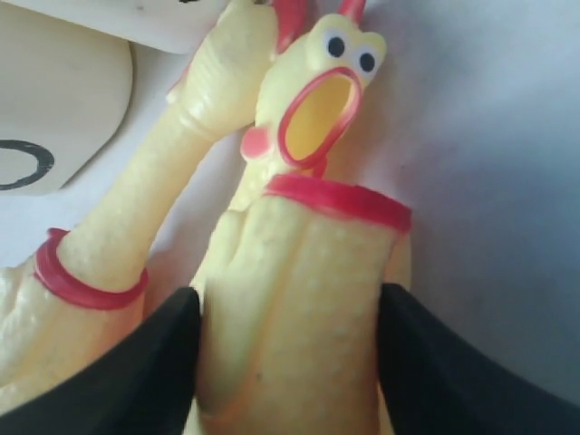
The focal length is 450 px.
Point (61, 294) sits 19.8 cm from the camera.
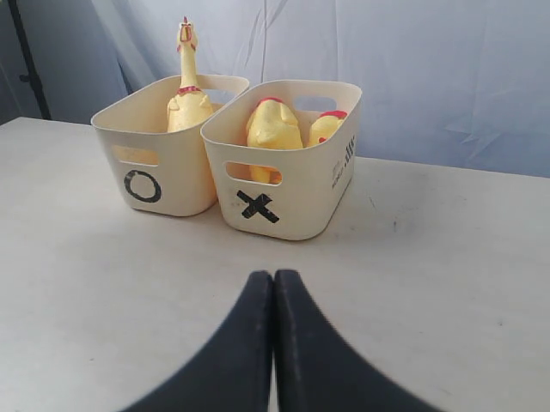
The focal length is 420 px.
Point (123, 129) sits 66.4 cm from the camera.
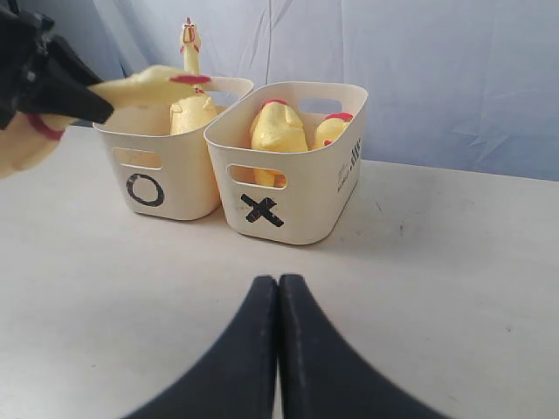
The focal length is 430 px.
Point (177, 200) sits 61.1 cm from the camera.
